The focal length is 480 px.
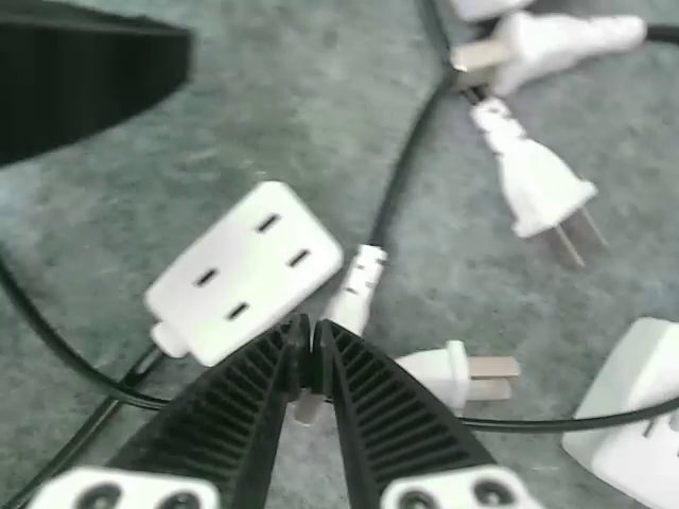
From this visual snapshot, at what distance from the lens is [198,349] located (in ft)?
0.451

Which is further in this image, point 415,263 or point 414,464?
point 415,263

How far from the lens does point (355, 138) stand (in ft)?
0.487

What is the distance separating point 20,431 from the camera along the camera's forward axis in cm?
15.7

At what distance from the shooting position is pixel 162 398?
15.6 cm

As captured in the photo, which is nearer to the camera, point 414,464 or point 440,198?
point 414,464

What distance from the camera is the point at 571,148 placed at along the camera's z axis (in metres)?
0.150

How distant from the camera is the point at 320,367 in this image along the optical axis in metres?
0.118

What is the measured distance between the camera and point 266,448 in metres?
0.098

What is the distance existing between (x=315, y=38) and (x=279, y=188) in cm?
4.9

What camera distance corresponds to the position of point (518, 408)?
15.7 centimetres

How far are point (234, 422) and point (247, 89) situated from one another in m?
0.100

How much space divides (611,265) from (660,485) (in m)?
0.066

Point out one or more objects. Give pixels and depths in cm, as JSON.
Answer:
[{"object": "white outlet socket", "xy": [245, 269], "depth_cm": 13.6}, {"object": "white two-prong plug", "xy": [352, 287], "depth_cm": 15.0}]

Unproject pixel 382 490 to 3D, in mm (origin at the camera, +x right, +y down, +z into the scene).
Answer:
(8, 39, 78)

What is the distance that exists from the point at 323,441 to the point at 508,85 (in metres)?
0.127

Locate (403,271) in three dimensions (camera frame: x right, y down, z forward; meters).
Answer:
(0.022, 0.007, 0.153)
